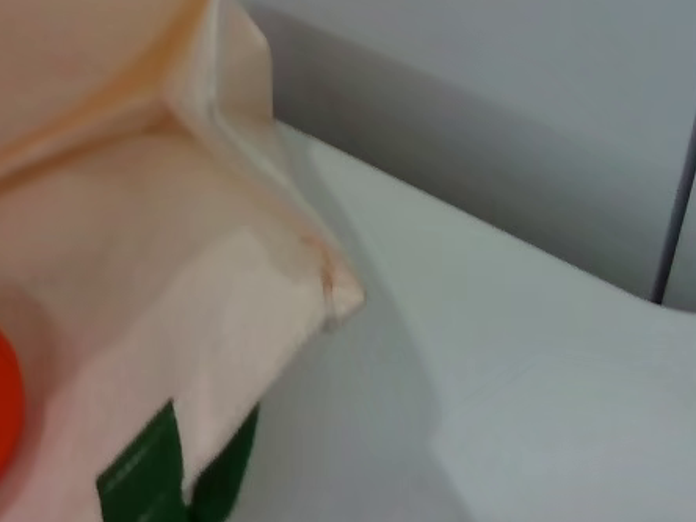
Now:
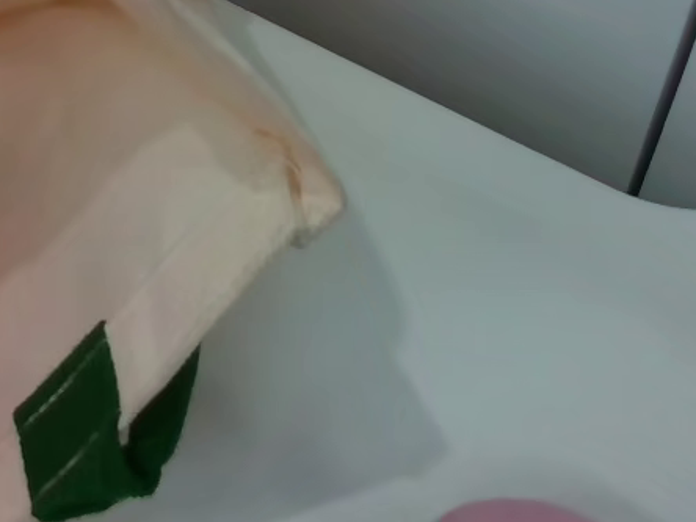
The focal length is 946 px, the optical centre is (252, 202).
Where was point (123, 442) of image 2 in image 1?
[186, 503]
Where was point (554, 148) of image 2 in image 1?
[584, 258]
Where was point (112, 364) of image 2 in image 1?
[178, 435]
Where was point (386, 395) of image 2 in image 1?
[419, 476]
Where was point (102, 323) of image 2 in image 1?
[171, 400]
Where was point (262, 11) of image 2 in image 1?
[323, 134]
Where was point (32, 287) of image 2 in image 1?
[114, 372]
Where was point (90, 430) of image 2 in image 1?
[157, 491]
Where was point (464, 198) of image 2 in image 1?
[495, 301]
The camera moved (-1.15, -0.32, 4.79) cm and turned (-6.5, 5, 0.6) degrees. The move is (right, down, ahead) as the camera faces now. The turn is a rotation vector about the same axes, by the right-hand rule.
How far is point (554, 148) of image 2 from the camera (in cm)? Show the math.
In image 1: (584, 258)
Lens distortion: small
With the camera's turn undone = (584, 258) rotated by (6.5, -5, -0.6) degrees = (494, 147)
Disparity in x = 494 - 554 = -60 px
Pixels from centre = 494 - 252 = 242 px
Depth = (focal length · move right - pixels from centre · move ahead) / disparity = (946 · (-1.15) - 242 · 4.79) / (-60) = (-1087.9 - 1159.18) / (-60) = -2247.08 / (-60) = 37.5 cm
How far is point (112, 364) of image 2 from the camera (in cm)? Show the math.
In image 1: (178, 435)
Lens distortion: small
With the camera's turn undone = (178, 435) rotated by (6.5, -5, -0.6) degrees = (98, 327)
Disparity in y = 327 - 364 = -37 px
Pixels from centre = 327 - 202 = 125 px
Depth = (focal length · move down - pixels from centre · move ahead) / disparity = (946 · (-0.32) - 125 · 4.79) / (-37) = (-302.72 - 598.75) / (-37) = -901.47 / (-37) = 24.4 cm
